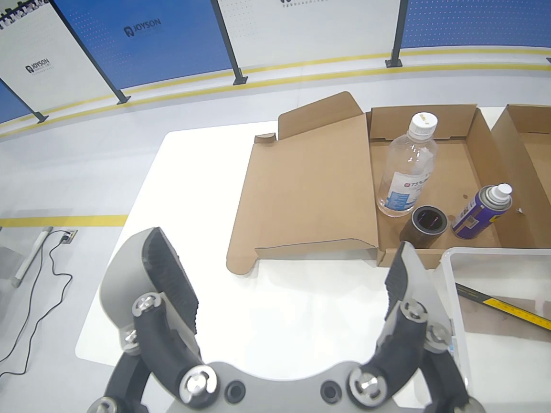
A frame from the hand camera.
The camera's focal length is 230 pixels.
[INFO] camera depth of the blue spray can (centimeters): 31.0
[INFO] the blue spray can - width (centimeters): 4.3
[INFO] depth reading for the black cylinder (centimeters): 34.8
